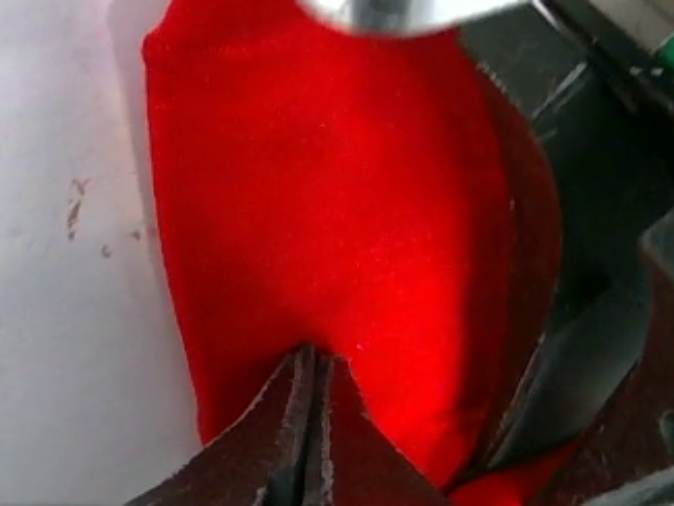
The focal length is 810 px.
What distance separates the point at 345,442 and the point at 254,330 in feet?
0.146

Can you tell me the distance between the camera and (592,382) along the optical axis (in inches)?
6.14

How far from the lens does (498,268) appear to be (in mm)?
166

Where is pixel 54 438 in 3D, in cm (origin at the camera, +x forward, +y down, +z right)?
(12.4, 2.8, -4.3)

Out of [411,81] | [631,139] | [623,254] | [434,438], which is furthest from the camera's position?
[434,438]

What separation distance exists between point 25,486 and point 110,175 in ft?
0.159

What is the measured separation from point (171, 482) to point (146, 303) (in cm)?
4.7

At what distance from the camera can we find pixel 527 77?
9.7 centimetres

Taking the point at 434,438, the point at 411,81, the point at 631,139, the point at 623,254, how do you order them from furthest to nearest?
the point at 434,438
the point at 411,81
the point at 623,254
the point at 631,139

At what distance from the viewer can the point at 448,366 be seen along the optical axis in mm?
167

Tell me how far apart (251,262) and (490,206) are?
5.2cm

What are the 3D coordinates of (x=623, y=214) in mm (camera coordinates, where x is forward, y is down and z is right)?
(119, -6, 42)

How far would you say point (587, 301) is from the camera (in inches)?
5.25

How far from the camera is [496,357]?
0.562 ft

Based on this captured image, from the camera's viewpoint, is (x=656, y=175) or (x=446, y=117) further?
(x=446, y=117)

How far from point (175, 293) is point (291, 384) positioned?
2.4 centimetres

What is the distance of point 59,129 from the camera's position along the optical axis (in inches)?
4.53

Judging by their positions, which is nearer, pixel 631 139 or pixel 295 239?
pixel 631 139

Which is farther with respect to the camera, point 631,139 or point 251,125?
point 251,125

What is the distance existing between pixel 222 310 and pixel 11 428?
0.037 metres

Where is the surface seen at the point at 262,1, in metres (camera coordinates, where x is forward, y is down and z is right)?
(0.128, -0.039, -0.012)

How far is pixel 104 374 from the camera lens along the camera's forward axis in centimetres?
12.7

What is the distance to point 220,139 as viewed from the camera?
130 millimetres
